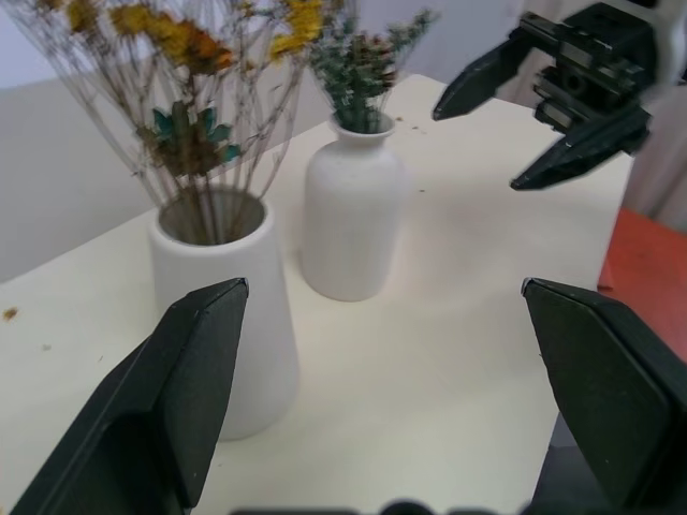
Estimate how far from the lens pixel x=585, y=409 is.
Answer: 3.1 inches
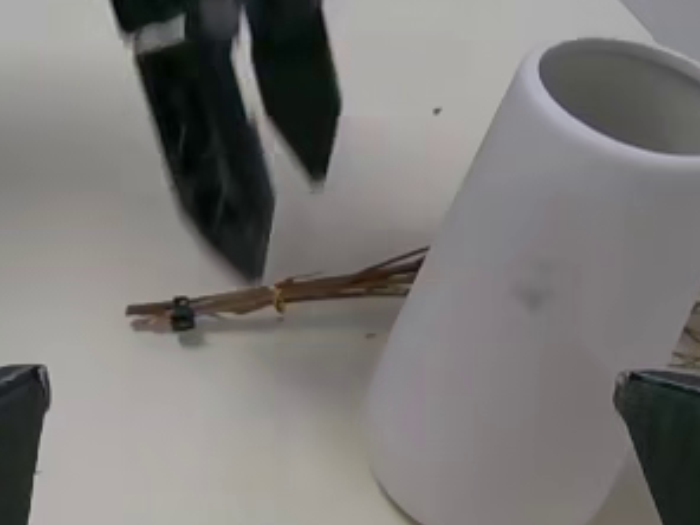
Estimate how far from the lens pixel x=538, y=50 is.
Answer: 9.4 inches
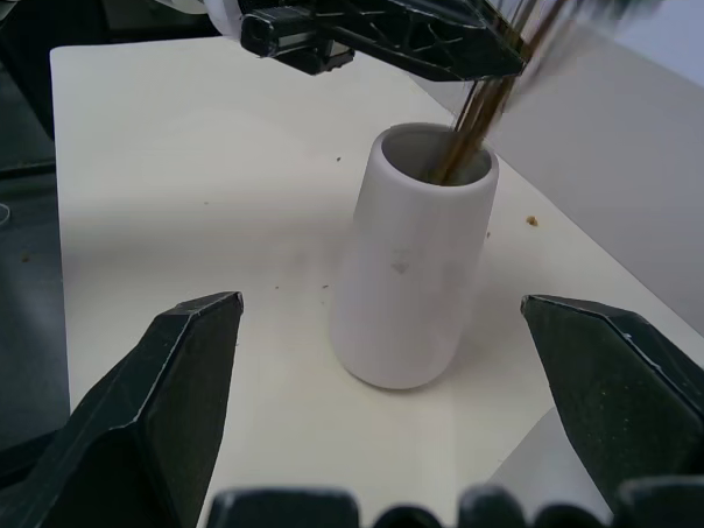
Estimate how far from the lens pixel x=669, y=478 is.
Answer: 2.5 inches
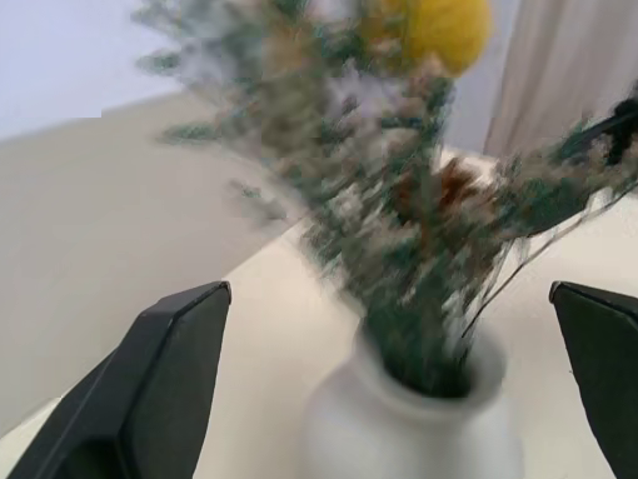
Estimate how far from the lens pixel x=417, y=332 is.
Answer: 5.0 inches
